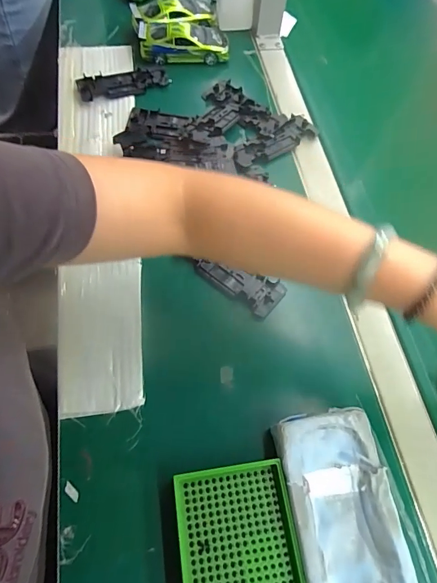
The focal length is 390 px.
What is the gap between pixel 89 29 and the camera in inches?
24.75

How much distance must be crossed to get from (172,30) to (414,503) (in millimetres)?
648

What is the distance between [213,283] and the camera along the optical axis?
16.76 inches

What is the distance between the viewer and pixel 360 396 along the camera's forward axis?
389 mm

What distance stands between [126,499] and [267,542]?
12.1 centimetres

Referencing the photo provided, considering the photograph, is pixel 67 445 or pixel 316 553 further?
pixel 67 445

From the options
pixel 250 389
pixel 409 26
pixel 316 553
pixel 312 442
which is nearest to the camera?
pixel 316 553

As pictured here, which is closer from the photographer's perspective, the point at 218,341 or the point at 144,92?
the point at 218,341

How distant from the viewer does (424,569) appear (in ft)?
1.033

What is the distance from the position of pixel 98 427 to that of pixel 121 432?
0.021 meters

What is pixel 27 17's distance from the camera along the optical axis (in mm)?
690

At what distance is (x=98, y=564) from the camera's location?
1.025 ft

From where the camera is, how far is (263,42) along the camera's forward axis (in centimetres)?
60.2

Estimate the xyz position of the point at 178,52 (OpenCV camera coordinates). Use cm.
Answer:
(-5.8, -34.7, 57.0)

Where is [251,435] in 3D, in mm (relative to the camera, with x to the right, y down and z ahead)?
(34, 147, 401)

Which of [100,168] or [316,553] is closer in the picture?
[100,168]

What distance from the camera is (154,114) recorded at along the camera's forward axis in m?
0.525

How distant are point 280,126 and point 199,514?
1.502 feet

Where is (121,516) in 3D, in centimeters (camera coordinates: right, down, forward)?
(-8.1, 18.8, 32.8)

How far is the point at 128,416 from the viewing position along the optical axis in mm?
361

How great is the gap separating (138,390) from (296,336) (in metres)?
0.173

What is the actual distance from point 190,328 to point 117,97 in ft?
1.141

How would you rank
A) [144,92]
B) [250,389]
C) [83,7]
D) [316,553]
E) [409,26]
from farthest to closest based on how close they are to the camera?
1. [409,26]
2. [83,7]
3. [144,92]
4. [250,389]
5. [316,553]
